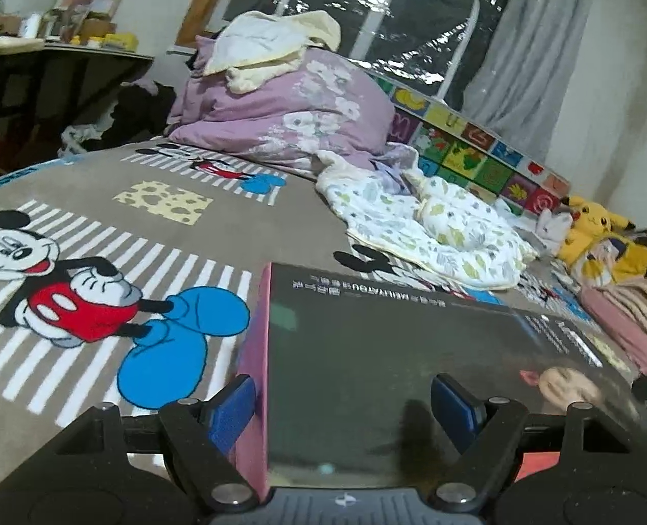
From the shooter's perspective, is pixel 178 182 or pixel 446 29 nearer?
pixel 178 182

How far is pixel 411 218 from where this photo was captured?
0.927 m

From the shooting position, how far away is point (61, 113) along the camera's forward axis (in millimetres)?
1408

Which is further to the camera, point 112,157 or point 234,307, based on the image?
point 112,157

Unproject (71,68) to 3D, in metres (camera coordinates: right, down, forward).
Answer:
(-1.189, -0.932, 1.336)

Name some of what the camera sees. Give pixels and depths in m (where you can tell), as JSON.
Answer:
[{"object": "dark window", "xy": [373, 16]}, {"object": "leaf-print blanket", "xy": [429, 225], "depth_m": 0.881}, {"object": "cluttered dark table", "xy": [40, 59]}, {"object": "grey cartoon-mouse bedspread", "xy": [106, 235], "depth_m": 0.412}]

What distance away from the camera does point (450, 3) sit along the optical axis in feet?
4.402

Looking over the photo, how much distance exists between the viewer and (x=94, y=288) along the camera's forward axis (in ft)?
1.042

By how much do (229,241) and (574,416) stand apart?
19.62 inches

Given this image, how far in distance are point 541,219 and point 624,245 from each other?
469 millimetres

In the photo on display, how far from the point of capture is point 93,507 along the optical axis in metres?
0.047

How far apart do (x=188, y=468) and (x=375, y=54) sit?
171.1 cm

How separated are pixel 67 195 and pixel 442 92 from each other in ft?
4.957

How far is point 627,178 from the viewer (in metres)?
1.544

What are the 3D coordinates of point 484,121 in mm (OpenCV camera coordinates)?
(704, -638, 1511)

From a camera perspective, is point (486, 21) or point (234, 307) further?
point (486, 21)

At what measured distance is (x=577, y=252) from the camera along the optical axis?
1.506 meters

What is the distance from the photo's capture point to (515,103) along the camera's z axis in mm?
1448
